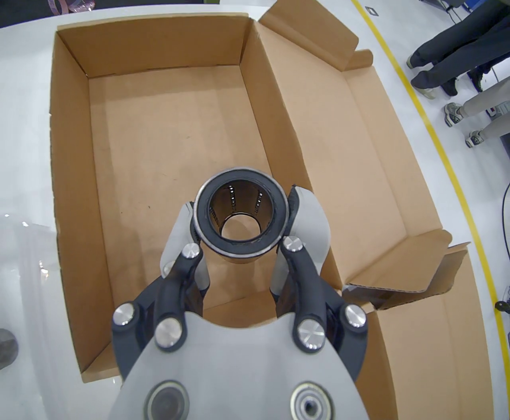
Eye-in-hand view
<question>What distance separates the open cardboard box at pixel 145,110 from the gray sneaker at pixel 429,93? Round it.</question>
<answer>199cm.</answer>
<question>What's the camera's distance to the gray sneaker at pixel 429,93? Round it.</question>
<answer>132cm.</answer>
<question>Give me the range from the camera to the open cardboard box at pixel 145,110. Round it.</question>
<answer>23cm.</answer>
